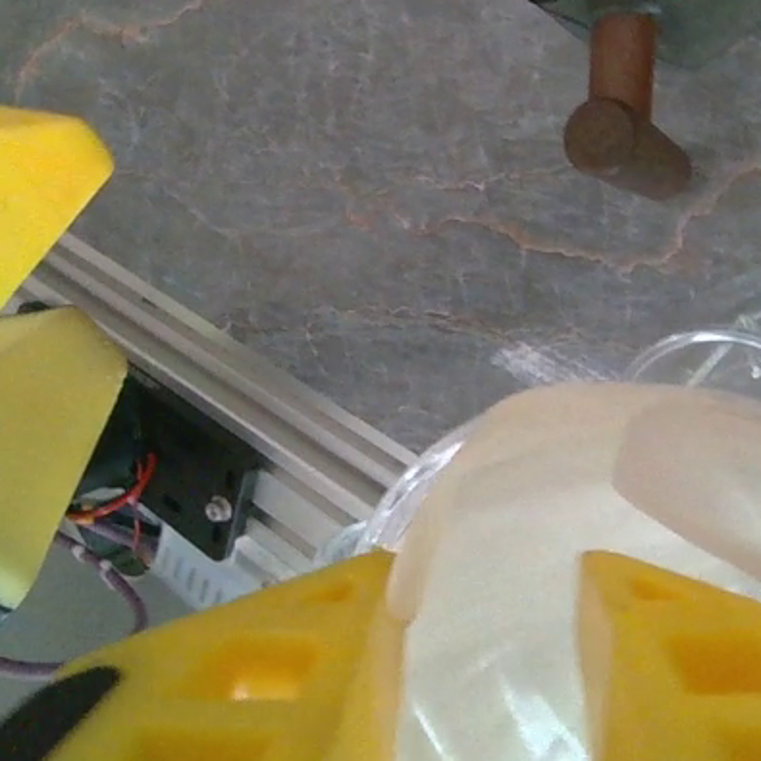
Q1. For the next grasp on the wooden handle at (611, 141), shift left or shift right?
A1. Right.

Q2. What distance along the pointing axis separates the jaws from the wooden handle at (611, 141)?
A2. 11.0 cm.

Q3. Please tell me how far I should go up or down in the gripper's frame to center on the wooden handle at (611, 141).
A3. Up 2.9 cm.

